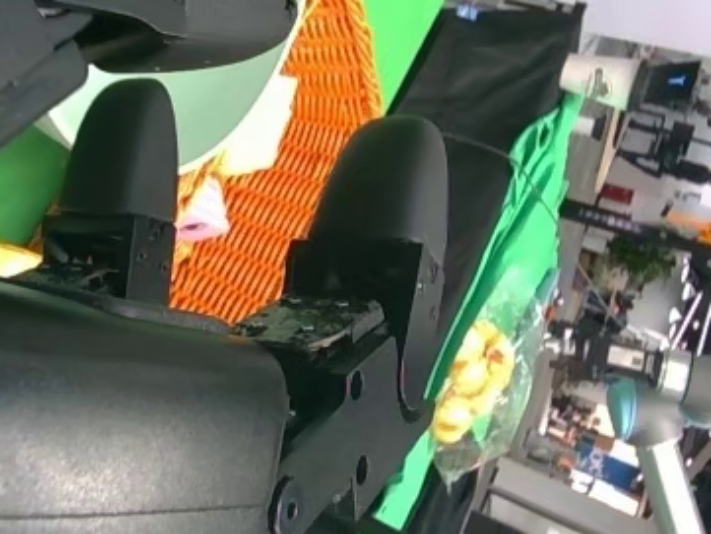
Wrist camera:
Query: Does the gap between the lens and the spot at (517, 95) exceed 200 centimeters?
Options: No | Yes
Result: No
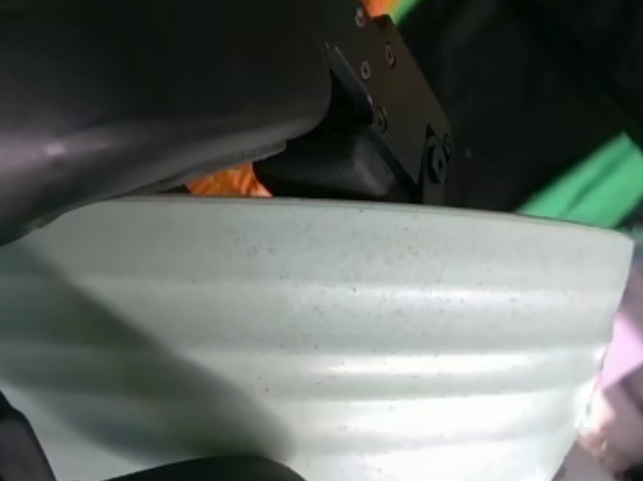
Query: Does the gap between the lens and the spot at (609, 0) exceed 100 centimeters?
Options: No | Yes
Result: No
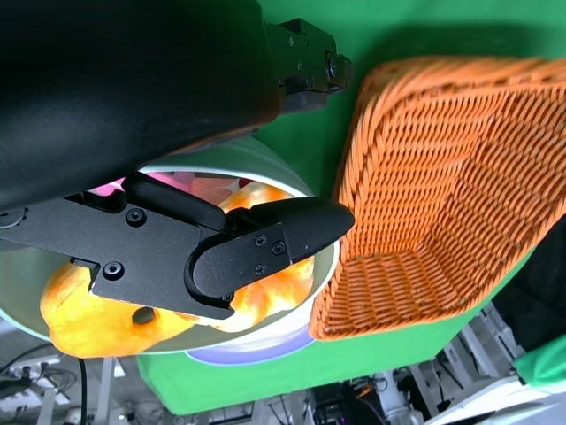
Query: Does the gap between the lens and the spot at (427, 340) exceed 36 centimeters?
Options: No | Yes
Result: Yes
